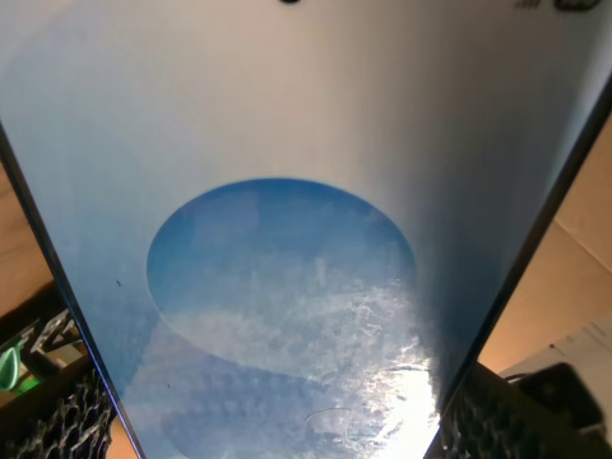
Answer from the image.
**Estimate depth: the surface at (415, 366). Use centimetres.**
Roughly 7.9 centimetres from the viewpoint.

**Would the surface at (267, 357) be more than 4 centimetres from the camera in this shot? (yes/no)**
Yes

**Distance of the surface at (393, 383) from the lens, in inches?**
It's about 3.2 inches away.

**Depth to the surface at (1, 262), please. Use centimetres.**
It's 27.7 centimetres away.

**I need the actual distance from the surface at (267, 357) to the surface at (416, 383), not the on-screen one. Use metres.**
About 0.030 metres apart.

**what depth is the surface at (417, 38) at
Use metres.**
0.047 metres, roughly.

